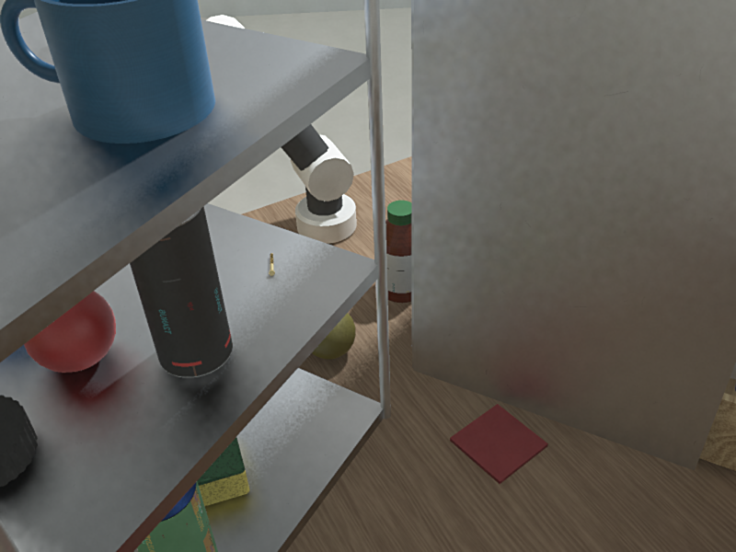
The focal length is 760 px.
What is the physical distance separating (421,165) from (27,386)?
1.134ft

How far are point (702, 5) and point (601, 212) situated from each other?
0.17m

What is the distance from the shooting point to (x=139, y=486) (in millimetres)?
469

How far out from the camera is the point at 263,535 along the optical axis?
639mm

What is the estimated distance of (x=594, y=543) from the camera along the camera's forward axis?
63.8 cm

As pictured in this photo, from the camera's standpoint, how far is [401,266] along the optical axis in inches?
33.30

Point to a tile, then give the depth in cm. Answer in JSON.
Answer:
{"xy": [499, 442], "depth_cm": 71.6}

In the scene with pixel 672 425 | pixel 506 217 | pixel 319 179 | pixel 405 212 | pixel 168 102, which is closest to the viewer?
pixel 168 102

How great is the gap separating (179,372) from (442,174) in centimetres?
26.4

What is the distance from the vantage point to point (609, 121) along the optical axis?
1.756ft

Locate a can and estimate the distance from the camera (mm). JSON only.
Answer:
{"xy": [184, 300], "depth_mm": 489}

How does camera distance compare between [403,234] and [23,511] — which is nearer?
[23,511]

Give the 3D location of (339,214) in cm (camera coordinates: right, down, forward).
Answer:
(-3.5, -7.7, 96.1)

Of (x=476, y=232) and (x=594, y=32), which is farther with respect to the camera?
(x=476, y=232)

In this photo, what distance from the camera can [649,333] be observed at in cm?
62.5

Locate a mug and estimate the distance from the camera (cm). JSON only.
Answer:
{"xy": [120, 63], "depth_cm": 40.7}

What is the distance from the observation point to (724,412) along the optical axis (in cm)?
64.9

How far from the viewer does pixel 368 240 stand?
975mm

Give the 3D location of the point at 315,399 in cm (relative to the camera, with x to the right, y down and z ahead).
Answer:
(-5.2, 12.2, 75.3)

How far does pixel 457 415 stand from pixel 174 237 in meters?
0.39
